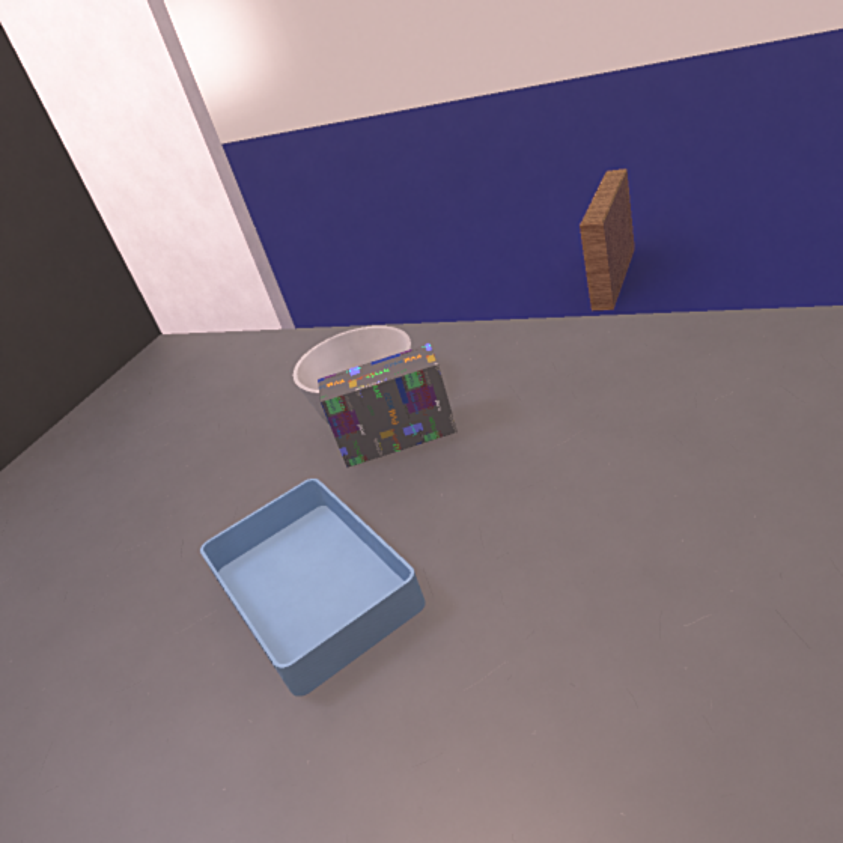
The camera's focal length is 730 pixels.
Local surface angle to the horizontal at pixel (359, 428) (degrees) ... 90
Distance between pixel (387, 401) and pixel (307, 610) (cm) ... 20.2
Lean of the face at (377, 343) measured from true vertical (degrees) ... 13
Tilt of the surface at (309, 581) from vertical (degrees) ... 90
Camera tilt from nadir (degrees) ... 56
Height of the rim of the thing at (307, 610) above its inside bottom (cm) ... 3.0
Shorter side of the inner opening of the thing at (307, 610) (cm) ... 10.8
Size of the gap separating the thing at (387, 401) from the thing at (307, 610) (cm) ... 5.1
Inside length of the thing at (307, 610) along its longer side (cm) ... 16.4
